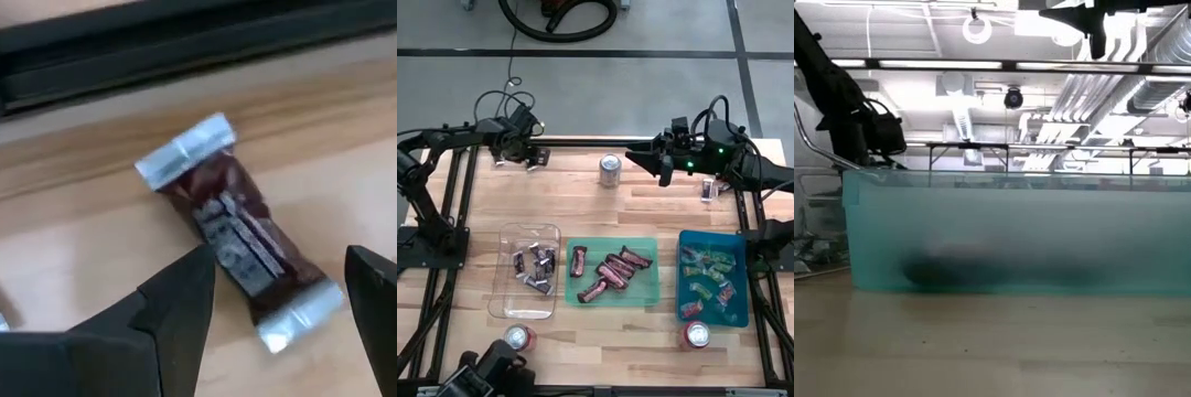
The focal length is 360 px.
is the maroon candy near (238, 245) on the gripper's right side
a. No
b. Yes
a
From the hand camera, give the maroon candy near (238, 245)'s vertical offset from the gripper centerline. Report lengths in cm.
0.4 centimeters up
How far forward until the jaws are level with the maroon candy near (238, 245), in cm?
0.5 centimeters
